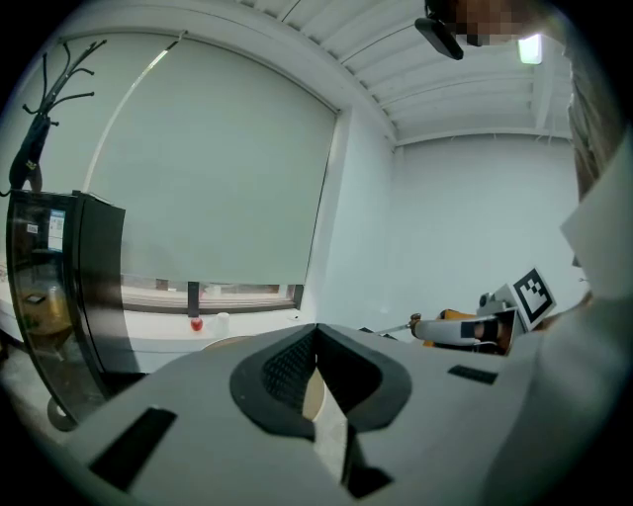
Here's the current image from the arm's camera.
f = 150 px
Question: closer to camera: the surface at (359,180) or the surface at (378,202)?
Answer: surface at (359,180)

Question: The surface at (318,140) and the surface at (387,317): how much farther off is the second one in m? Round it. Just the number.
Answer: 0.5

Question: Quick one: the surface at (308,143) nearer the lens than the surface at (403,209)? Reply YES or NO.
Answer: YES

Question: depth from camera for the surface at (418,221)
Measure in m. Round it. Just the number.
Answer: 1.6

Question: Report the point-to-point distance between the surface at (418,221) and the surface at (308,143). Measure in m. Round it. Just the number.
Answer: 1.5

